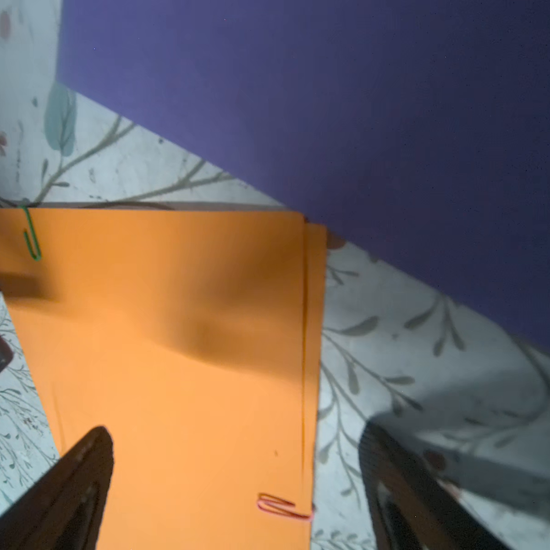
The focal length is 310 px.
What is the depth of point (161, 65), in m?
0.08
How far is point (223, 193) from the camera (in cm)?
8.8
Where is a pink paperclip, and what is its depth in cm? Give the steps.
Position in the image: (283, 508)
Edge pixels: (257, 499), (311, 517)
Size in the image = √((311 − 257)² + (517 − 499)²) = 57 px
Actual size ≈ 2.1 cm
Distance from the camera = focal length × actual size / size in the image = 310 × 2.1 / 57 = 11.4 cm
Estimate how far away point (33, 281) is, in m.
0.14
